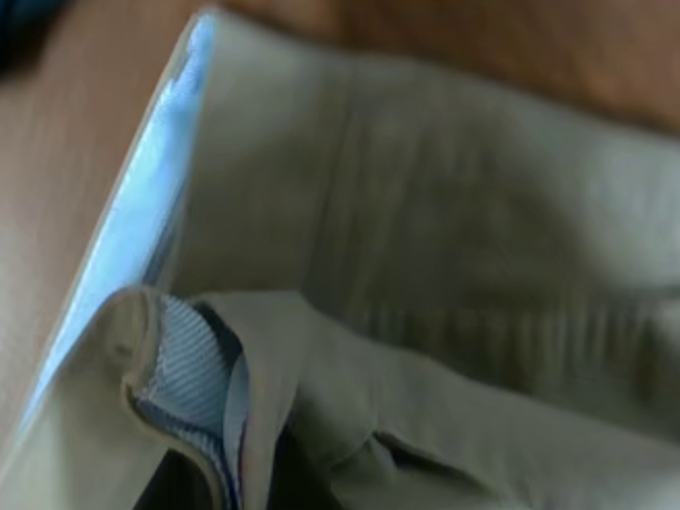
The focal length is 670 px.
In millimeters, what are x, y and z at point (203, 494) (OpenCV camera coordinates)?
(-15, 26, 73)

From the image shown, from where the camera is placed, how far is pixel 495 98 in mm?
191

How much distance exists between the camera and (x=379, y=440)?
19.2cm

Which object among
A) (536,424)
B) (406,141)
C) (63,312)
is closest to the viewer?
(63,312)

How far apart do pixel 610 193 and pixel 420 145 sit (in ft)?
0.199

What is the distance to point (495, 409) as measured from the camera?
0.667 ft

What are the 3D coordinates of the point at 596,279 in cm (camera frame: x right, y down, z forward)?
(7.3, 0.7, 20.8)

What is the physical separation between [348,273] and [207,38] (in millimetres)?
72

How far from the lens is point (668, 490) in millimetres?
228

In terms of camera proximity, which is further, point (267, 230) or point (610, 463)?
point (610, 463)

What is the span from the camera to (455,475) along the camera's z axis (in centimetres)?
20.2

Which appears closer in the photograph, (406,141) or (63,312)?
(63,312)

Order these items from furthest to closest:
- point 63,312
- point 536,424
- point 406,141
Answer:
point 536,424 → point 406,141 → point 63,312

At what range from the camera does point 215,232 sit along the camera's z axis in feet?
0.554

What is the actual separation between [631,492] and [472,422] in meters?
0.061

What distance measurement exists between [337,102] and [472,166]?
0.042 m

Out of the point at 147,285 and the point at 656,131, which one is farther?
the point at 656,131

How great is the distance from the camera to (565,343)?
0.207 m

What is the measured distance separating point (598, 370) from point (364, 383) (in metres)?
0.073

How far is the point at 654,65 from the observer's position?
0.210 metres

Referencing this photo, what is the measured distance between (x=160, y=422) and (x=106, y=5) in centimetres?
11.4

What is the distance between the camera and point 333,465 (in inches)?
7.38

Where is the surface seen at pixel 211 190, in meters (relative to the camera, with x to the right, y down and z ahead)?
(-0.033, -0.016, 0.167)
